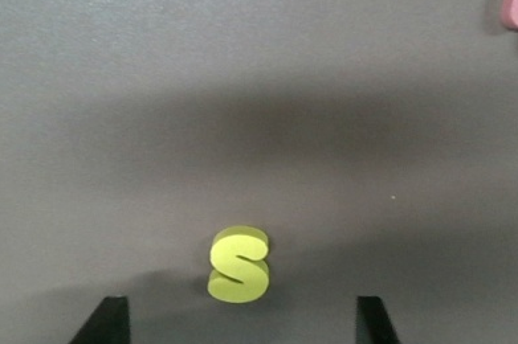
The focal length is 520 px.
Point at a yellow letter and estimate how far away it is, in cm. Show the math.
Pixel: (239, 279)
Edge pixels: (238, 226), (238, 302)
Span in the image = 302 - 226 = 76 px
Actual span ≈ 2.6 cm
Distance = focal length × actual span / span in the image = 520 × 2.6 / 76 = 17.8 cm
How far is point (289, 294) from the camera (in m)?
0.180
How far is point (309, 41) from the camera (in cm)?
16.5
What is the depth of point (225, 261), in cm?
17.1
